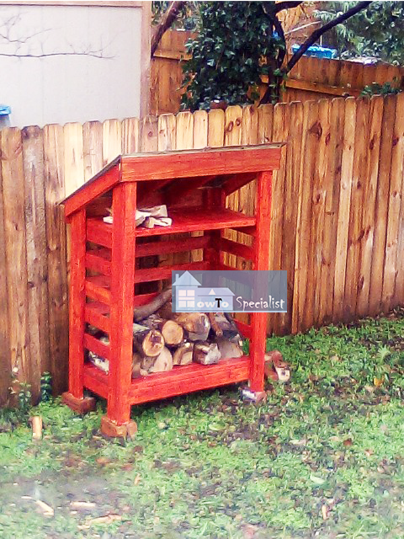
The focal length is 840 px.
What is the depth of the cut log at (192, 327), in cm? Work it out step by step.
Edge pixels: (176, 321), (209, 321)
True span ≈ 21.6 cm
Apparent span = 209 - 176 = 33 px
Distance = focal length * true span / apparent span = 840 * 21.6 / 33 = 549.8 cm
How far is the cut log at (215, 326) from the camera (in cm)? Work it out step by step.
Edge pixels: (210, 312), (219, 337)
True span ≈ 17.3 cm
Apparent span = sqrt((219 - 210)^2 + (337 - 312)^2) = 27 px
Distance = focal length * true span / apparent span = 840 * 17.3 / 27 = 538.2 cm
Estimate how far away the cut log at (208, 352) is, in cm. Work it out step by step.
Edge pixels: (193, 354), (220, 354)
True span ≈ 17.9 cm
Apparent span = 220 - 193 = 27 px
Distance = focal length * true span / apparent span = 840 * 17.9 / 27 = 556.9 cm
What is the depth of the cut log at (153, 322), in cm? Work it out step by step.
Edge pixels: (139, 323), (161, 330)
True span ≈ 15.0 cm
Apparent span = sqrt((161 - 139)^2 + (330 - 323)^2) = 23 px
Distance = focal length * true span / apparent span = 840 * 15.0 / 23 = 547.8 cm
